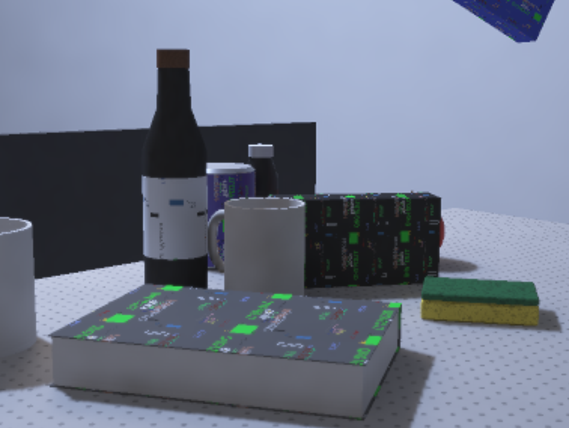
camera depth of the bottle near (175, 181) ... 77 cm
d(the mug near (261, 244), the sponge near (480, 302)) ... 20 cm
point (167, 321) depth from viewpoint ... 60 cm
